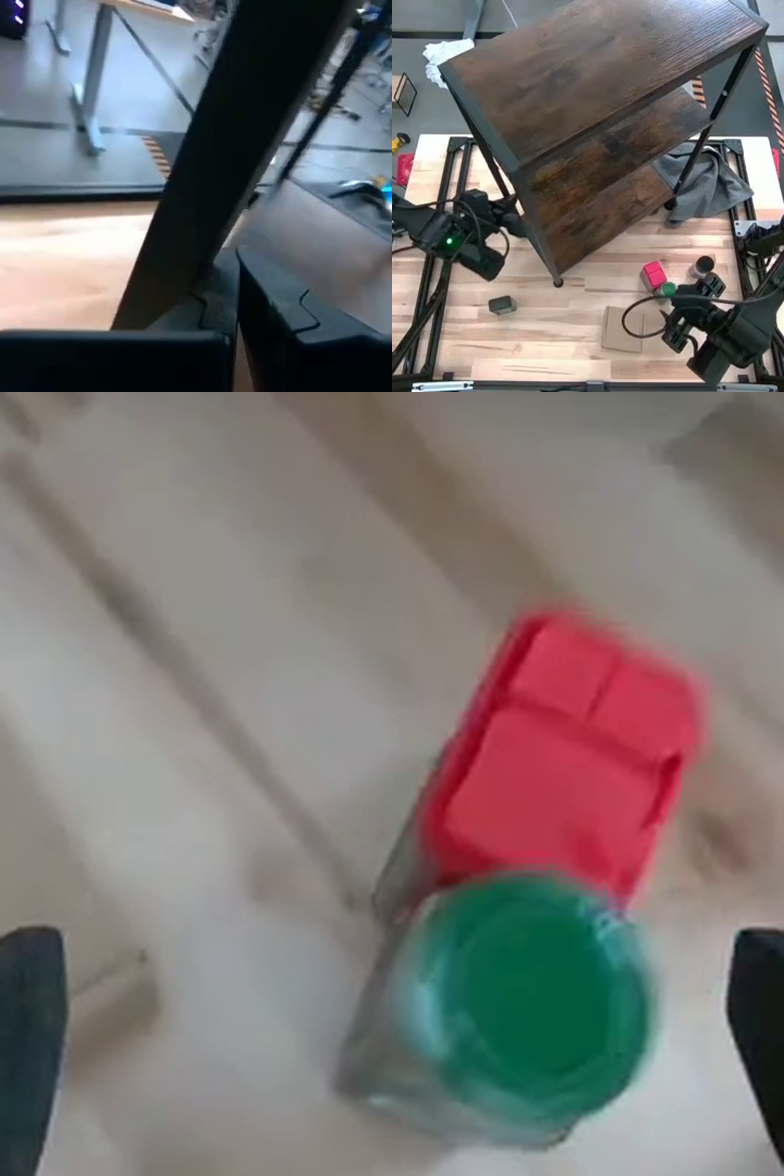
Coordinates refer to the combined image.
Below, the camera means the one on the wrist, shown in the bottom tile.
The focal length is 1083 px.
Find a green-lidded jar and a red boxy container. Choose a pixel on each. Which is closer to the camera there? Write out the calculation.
Green-lidded jar: at (513, 1001), depth ≈ 18.6 cm
Red boxy container: at (552, 756), depth ≈ 22.9 cm
Compare the depths: 18.6 < 22.9
Closer: green-lidded jar
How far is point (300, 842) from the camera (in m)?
0.305
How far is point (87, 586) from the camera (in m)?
0.325
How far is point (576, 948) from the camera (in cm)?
18.9
